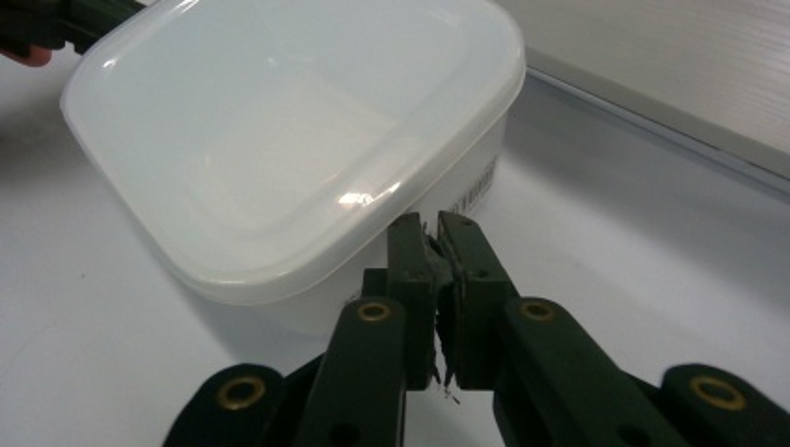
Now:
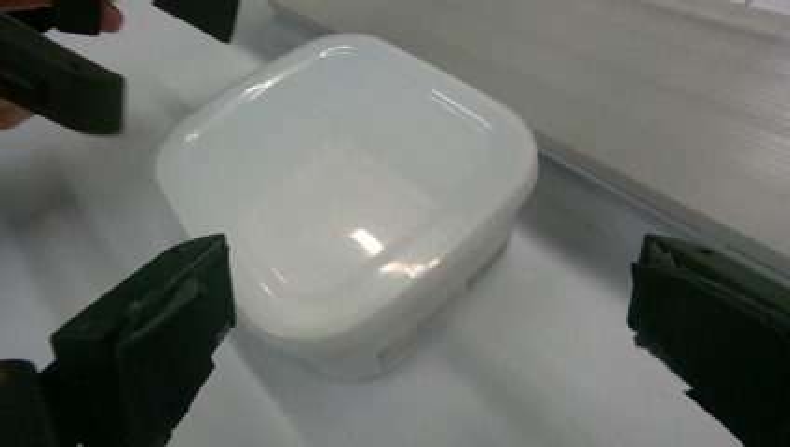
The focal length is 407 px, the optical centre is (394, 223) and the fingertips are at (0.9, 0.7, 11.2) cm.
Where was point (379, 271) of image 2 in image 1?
[335, 196]
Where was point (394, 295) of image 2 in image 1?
[353, 221]
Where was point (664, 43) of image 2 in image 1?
out of view
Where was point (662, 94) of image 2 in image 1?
out of view
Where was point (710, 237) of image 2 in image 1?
[727, 154]
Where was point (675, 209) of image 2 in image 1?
[686, 124]
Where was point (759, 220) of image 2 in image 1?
[784, 128]
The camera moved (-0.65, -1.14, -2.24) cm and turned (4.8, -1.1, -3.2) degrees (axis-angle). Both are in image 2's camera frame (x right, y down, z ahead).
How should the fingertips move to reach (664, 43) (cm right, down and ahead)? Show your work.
In image 1: out of view, so can't triangulate
Depth by eye ≈ 22.2 cm
Right of the camera ≈ 14.9 cm
Down from the camera ≈ -9.9 cm
Offset = (right, down, depth) − fingertips = (14.9, -9.9, 22.2) − (0.9, 0.7, 11.2) = (14.0, -10.6, 11.0) cm
Between the fingers? no
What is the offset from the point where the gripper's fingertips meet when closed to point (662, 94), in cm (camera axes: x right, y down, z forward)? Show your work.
In image 1: out of view, so can't triangulate
Depth by eye ≈ 20.1 cm
Right of the camera ≈ 13.4 cm
Down from the camera ≈ -6.5 cm
Offset = (right, down, depth) − fingertips = (13.4, -6.5, 20.1) − (0.9, 0.7, 11.2) = (12.5, -7.2, 8.9) cm
Between the fingers? no
